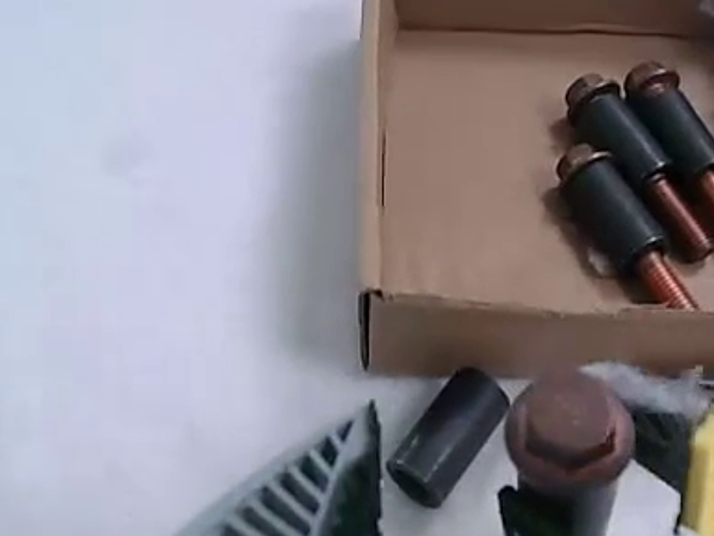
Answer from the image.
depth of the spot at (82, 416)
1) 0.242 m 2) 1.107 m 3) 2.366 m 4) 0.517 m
1
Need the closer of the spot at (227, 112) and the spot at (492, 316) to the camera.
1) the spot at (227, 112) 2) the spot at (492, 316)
2
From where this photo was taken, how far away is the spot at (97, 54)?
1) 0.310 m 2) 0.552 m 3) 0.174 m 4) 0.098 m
1
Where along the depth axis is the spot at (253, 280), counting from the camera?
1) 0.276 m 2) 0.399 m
1
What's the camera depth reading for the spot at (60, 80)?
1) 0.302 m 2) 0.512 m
1
